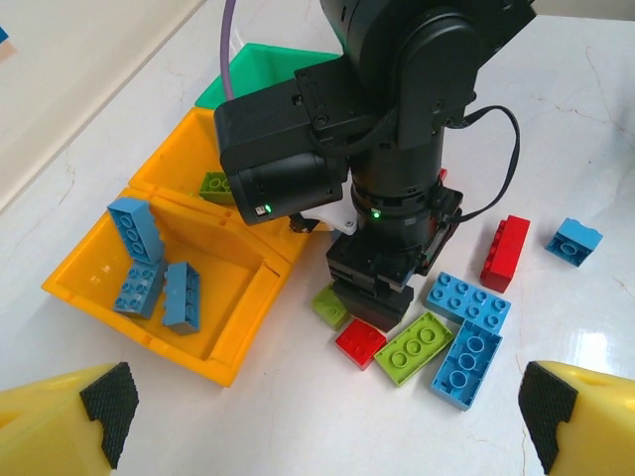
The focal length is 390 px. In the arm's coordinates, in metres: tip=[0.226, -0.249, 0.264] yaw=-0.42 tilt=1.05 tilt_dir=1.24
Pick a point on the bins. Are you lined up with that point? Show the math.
Bins: at (134, 330)
Going straight down, the gripper lands at: (374, 461)
Error right in the image ≈ -0.176 m
Error up in the image ≈ 0.087 m
Image right, in the arm's axes = (cos(yaw), sin(yaw)) = (cos(-0.42), sin(-0.42)) = (0.913, -0.408)
Image up, in the arm's axes = (-sin(yaw), cos(yaw)) = (0.408, 0.913)
Move = error right · image right + error up · image up = -0.176 · (0.913, -0.408) + 0.087 · (0.408, 0.913) = (-0.125, 0.151) m
Goal = tip + move = (0.226, -0.249) + (-0.125, 0.151) = (0.101, -0.098) m
Length of the move = √((-0.125)² + 0.151²) = 0.196 m
Lined up (within 0.02 m)? 0.196 ≥ 0.02, so no
